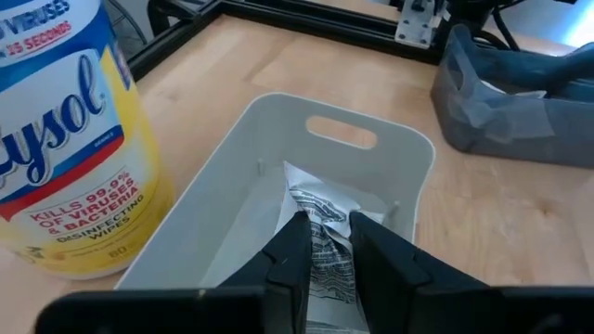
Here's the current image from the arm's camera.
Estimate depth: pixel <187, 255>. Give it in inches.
7.2 in
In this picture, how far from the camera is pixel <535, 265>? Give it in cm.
24.5 cm
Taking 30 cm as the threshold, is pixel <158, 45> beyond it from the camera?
yes
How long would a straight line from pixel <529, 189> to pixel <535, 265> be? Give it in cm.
8.7 cm
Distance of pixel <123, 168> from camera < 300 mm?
yes
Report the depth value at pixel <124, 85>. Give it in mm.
155 mm
